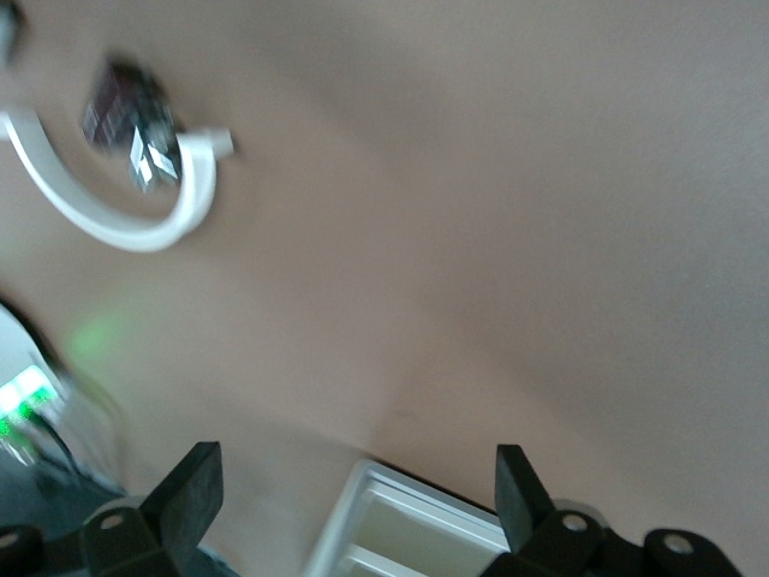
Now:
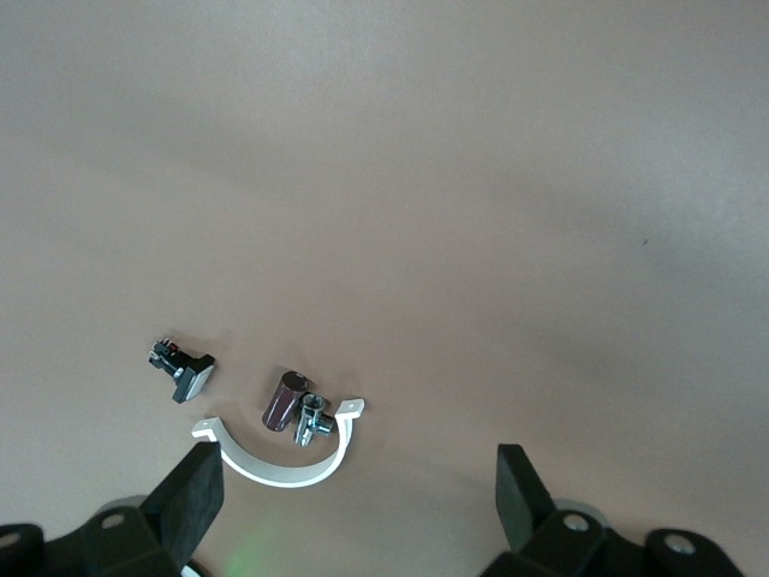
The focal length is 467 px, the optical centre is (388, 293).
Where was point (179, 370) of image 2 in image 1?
out of view
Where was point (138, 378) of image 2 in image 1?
out of view
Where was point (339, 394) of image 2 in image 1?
[199, 114]
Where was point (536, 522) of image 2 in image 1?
on the gripper
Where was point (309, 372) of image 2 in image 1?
[157, 61]
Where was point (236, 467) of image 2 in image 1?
[49, 193]
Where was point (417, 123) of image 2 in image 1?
out of view
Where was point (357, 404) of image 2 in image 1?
[217, 137]
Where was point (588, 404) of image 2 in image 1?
[556, 234]
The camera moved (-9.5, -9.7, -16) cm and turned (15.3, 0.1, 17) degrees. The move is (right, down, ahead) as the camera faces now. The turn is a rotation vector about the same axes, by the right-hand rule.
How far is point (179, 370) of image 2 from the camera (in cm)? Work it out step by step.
Match in image 1: out of view, so can't triangulate
Estimated depth ≈ 48.3 cm
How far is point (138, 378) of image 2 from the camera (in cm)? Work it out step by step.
Match in image 1: out of view, so can't triangulate
Estimated depth ≈ 52.2 cm
